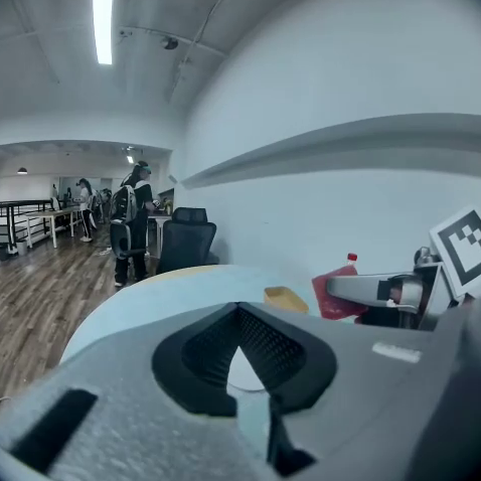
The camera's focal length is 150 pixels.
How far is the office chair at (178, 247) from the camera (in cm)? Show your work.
Real size ≈ 45.9 cm
Opposite edges: (162, 247), (209, 249)
Size in pixels = √((209 - 162)² + (249 - 247)²) = 47 px
Depth = focal length × real size / size in pixels = 150 × 45.9 / 47 = 146.5 cm
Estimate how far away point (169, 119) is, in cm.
260.3
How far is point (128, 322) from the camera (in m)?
0.354
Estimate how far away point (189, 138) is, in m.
2.389
